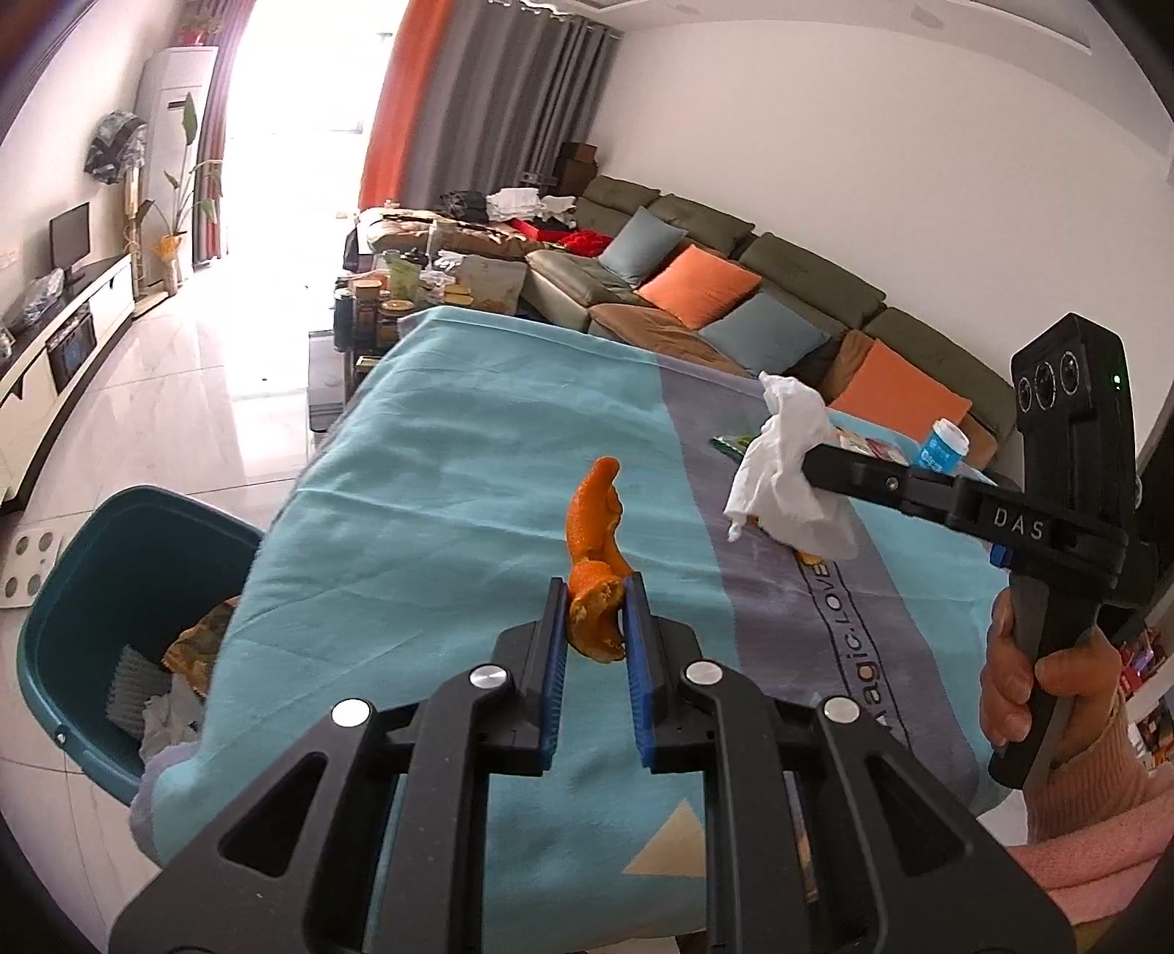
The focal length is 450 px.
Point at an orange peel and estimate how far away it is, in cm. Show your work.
Position in the image: (599, 529)
Endpoints: (571, 560), (626, 559)
Apparent span = √((626 − 571)² + (560 − 559)²) = 55 px
Actual span ≈ 1.7 cm
Distance = focal length × actual span ÷ apparent span = 450 × 1.7 ÷ 55 = 13.9 cm
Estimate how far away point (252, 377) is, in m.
1.411
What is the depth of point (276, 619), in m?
0.139
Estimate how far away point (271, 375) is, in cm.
145.3
